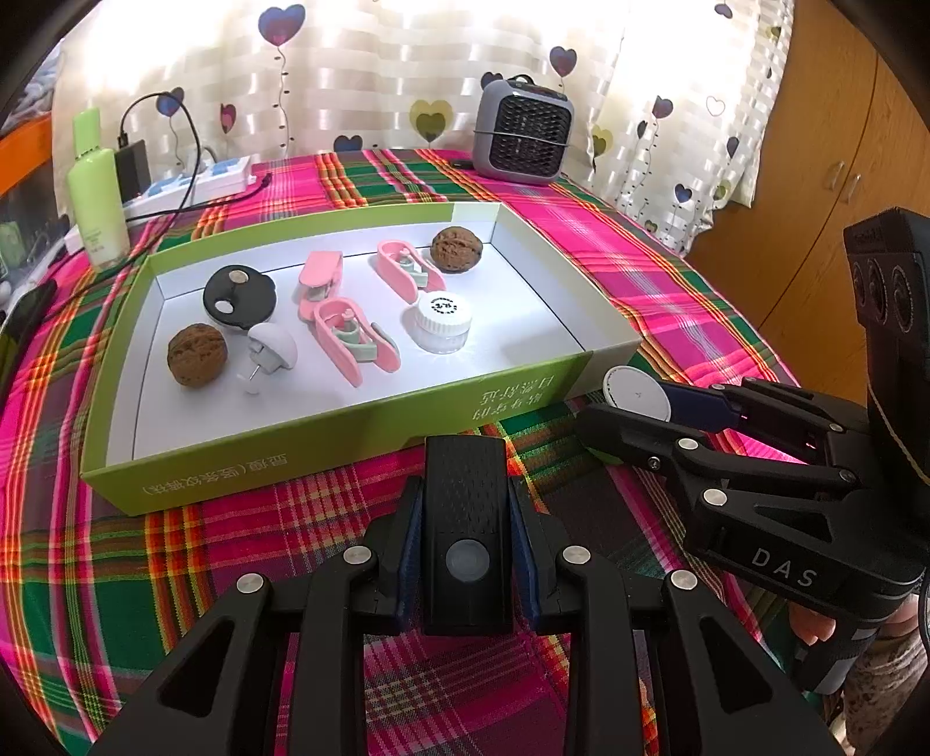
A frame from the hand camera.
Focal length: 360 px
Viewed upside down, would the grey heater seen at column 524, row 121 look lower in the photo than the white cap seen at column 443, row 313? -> Yes
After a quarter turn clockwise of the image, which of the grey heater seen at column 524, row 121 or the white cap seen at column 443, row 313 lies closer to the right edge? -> The grey heater
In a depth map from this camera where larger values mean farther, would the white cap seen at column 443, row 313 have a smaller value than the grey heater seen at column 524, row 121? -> Yes
